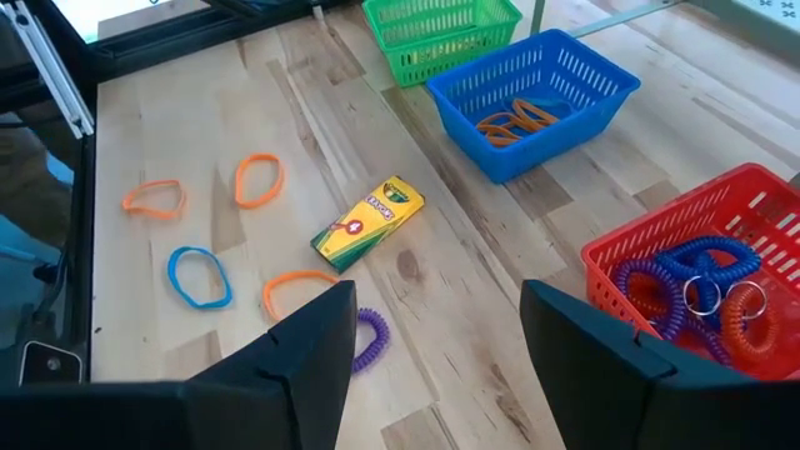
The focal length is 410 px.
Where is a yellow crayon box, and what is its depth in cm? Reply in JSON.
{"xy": [390, 205], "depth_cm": 34.8}
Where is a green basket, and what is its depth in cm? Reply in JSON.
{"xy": [431, 44], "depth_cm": 42.1}
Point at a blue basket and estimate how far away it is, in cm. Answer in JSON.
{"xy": [545, 68], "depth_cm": 41.7}
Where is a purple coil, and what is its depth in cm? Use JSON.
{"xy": [370, 318], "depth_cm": 29.7}
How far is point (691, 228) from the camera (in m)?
0.297
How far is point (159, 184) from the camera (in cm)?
40.8
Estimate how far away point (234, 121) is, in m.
0.456
